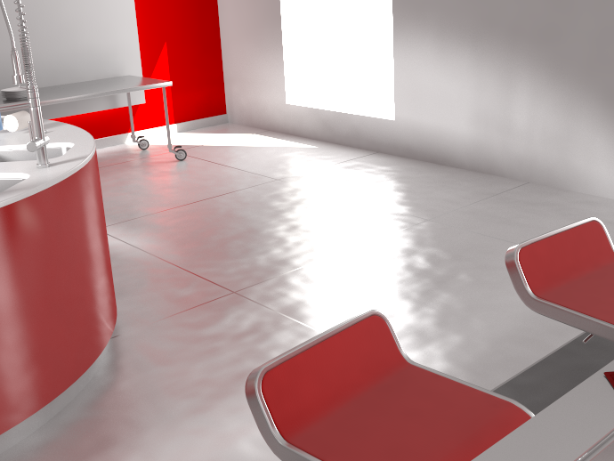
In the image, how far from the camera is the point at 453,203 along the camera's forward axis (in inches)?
206

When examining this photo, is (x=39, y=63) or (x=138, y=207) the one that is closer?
(x=138, y=207)

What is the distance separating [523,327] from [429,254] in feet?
3.18

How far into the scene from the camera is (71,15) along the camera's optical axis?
261 inches

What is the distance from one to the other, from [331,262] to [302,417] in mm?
2826

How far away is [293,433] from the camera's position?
150 cm

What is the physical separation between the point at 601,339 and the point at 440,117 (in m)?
3.05

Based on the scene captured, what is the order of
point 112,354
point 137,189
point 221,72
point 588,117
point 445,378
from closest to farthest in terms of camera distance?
point 445,378 → point 112,354 → point 588,117 → point 137,189 → point 221,72

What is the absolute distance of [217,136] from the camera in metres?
7.63

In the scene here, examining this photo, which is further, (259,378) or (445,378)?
(445,378)

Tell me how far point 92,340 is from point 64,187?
0.65m

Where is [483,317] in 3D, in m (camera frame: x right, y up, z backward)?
(0.80, -0.39, -3.60)

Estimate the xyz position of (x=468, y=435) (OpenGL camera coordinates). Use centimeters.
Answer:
(30, -38, -147)

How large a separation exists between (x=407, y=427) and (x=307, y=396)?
203 millimetres

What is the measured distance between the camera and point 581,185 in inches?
208

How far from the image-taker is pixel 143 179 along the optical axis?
20.5 feet

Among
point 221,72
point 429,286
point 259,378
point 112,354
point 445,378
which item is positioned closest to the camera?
point 259,378

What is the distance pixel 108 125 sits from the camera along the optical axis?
24.3 ft

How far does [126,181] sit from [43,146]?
324 centimetres

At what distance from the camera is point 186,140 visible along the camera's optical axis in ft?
24.7

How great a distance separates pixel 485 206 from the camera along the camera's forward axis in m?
5.13

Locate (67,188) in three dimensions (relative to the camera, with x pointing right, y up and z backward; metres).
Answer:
(-0.89, 0.16, -2.94)

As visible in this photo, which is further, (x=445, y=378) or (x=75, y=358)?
(x=75, y=358)
